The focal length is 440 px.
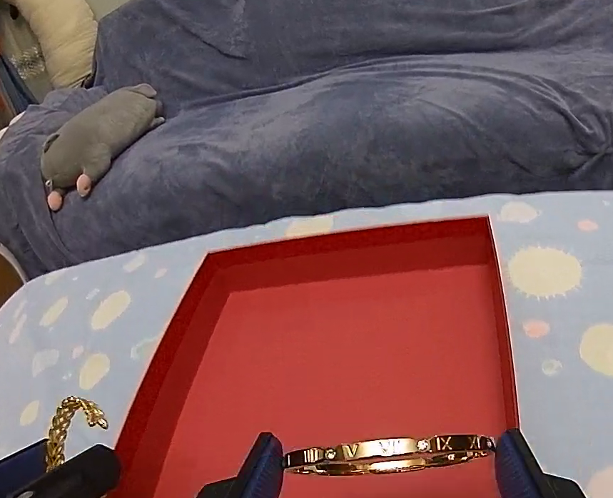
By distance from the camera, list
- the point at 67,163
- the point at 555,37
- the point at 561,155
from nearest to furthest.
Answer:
the point at 561,155 → the point at 555,37 → the point at 67,163

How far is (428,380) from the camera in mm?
268

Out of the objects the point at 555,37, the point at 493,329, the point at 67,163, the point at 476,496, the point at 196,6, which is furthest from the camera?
the point at 196,6

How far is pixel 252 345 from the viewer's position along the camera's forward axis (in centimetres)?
34.8

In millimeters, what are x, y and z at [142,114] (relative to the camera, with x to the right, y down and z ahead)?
(-515, -428, 1268)

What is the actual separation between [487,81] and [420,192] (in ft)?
0.895

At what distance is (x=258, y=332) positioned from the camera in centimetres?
35.8

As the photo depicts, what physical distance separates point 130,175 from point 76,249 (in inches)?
10.63

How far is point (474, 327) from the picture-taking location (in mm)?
289

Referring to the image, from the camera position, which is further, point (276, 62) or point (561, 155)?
point (276, 62)

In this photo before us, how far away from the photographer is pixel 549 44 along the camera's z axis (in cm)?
92.0

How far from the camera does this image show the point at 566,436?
202mm

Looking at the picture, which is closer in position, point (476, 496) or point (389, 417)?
point (476, 496)

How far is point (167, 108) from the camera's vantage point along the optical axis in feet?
4.650

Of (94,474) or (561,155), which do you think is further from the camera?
(561,155)

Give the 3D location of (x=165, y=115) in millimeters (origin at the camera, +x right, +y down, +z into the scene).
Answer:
(-484, -463, 1410)

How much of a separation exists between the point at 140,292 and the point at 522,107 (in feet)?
2.342

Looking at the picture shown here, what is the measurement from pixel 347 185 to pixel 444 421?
2.204ft

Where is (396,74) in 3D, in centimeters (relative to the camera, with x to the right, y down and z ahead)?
(18.7, -40.6, 94.8)

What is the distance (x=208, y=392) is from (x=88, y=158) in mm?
997

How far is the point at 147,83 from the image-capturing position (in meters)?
1.444

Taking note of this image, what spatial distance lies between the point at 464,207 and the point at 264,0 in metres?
1.111

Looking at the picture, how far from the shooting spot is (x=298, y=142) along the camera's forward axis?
0.885 meters
